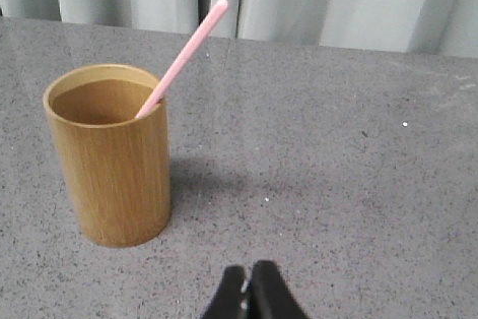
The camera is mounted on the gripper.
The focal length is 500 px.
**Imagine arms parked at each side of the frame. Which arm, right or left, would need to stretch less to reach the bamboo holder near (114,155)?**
Left

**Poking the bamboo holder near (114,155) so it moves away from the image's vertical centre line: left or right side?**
Right

